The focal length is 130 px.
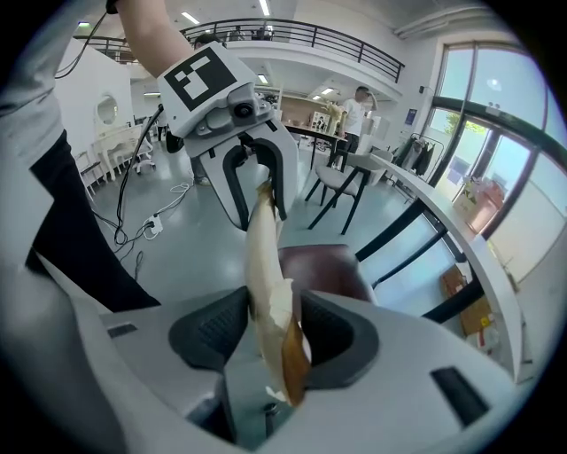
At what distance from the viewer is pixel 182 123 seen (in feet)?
0.310

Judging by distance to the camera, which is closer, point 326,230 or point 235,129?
point 235,129

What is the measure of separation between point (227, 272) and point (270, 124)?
85.5cm

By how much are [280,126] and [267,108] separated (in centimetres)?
2.3

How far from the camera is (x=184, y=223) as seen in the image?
100.3 centimetres

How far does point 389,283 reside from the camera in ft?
2.866

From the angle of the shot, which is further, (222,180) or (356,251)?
(356,251)

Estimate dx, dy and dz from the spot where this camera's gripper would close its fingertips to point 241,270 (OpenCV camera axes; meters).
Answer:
(-0.228, 0.233, 0.729)

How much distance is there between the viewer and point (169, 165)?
1.744 meters

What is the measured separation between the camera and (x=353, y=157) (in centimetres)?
106.2

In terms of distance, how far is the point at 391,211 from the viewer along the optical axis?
1747 millimetres

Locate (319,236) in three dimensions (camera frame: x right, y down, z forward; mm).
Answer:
(369, 88, 1136)

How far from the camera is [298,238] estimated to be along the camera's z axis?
1085mm

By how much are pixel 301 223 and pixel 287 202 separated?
3.591 feet

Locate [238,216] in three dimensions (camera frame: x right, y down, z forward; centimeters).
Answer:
(-3.9, -1.0, 13.3)

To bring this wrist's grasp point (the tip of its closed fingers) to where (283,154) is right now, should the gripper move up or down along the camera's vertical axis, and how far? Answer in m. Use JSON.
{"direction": "up", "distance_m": 0.128}

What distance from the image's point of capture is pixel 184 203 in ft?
3.833

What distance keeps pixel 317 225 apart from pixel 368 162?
0.729 m

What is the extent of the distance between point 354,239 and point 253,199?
1086mm

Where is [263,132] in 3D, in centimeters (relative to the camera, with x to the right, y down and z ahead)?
(-1.4, -9.8, 12.3)

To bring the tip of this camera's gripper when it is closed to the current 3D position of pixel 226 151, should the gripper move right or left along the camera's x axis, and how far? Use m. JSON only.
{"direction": "left", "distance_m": 0.044}

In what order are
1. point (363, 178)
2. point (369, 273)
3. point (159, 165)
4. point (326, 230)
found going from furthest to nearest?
point (159, 165), point (326, 230), point (369, 273), point (363, 178)

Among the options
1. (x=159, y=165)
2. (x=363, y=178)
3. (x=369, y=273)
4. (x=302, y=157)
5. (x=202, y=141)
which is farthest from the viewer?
(x=302, y=157)

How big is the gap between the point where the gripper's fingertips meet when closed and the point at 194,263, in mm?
906

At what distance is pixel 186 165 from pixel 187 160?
261 mm

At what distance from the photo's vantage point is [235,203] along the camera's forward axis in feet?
0.427

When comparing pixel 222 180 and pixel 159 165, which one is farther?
pixel 159 165
